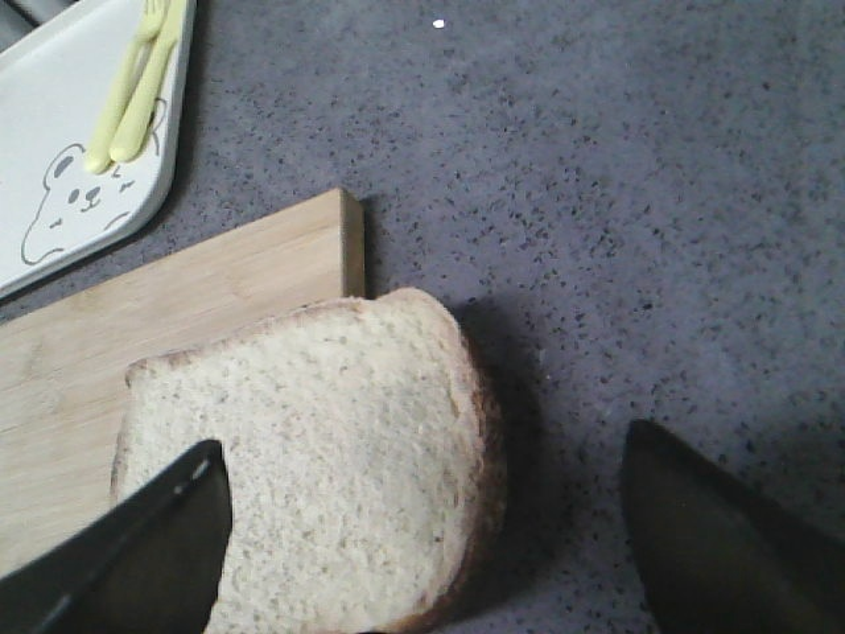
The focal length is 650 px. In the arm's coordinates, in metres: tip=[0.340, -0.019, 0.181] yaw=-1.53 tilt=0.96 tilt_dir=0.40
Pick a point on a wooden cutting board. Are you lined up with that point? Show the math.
Wooden cutting board: pixel (66, 355)
Spot straight below the gripper: (571, 545)
Offset right in the image ≈ -0.219 m
Offset up in the image ≈ 0.100 m
Image right, in the arm's axes = (cos(yaw), sin(yaw)) = (cos(-1.53), sin(-1.53)) = (0.041, -0.999)
Image up, in the arm's axes = (-sin(yaw), cos(yaw)) = (0.999, 0.041)
Move = offset right × image right + offset up × image up = -0.219 × (0.041, -0.999) + 0.100 × (0.999, 0.041) = (0.091, 0.223) m
Target = tip + move = (0.340, -0.019) + (0.091, 0.223) = (0.431, 0.204) m
Distance to move = √(0.091² + 0.223²) = 0.241 m
Lined up (within 0.02 m)? 0.241 ≥ 0.02, so no
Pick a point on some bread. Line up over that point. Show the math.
Bread: pixel (350, 410)
Spot straight below the gripper: (571, 545)
Offset right in the image ≈ -0.052 m
Offset up in the image ≈ 0.038 m
Image right, in the arm's axes = (cos(yaw), sin(yaw)) = (cos(-1.53), sin(-1.53)) = (0.041, -0.999)
Image up, in the arm's axes = (-sin(yaw), cos(yaw)) = (0.999, 0.041)
Move = offset right × image right + offset up × image up = -0.052 × (0.041, -0.999) + 0.038 × (0.999, 0.041) = (0.036, 0.054) m
Target = tip + move = (0.340, -0.019) + (0.036, 0.054) = (0.376, 0.035) m
Distance to move = √(0.036² + 0.054²) = 0.065 m
Already lined up (within 0.02 m)? 0.065 ≥ 0.02, so no
